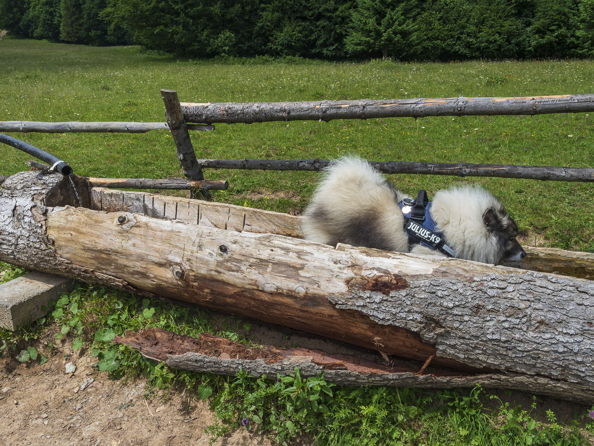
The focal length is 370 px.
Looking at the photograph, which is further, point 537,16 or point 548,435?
point 537,16

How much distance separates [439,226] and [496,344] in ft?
3.79

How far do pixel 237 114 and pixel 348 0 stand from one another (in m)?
28.4

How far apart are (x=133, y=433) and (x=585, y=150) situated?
850 cm

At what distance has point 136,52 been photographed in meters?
34.4

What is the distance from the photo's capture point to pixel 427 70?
53.7 feet

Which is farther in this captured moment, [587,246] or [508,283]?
[587,246]

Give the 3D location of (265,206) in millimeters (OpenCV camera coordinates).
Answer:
(-473, -242, 5611)

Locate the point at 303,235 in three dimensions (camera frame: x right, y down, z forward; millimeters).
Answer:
(70, 119, 3726)

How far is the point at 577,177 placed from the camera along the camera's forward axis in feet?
13.7

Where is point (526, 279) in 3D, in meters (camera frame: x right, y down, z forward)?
(1.47, 0.36, 2.39)

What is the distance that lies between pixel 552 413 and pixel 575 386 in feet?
0.75

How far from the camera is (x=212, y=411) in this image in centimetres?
284

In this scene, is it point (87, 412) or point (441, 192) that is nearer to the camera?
point (87, 412)

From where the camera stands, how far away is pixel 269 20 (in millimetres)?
28275

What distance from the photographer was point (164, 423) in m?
2.78

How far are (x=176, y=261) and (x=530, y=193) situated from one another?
18.1ft

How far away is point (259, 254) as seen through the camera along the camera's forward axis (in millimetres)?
2771

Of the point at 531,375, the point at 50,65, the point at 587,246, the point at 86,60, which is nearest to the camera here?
the point at 531,375

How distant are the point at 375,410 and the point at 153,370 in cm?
177

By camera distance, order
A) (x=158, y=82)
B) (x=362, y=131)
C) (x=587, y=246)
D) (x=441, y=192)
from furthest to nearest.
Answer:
(x=158, y=82)
(x=362, y=131)
(x=587, y=246)
(x=441, y=192)

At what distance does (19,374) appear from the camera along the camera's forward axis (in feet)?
10.7

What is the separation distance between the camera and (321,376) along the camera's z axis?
103 inches
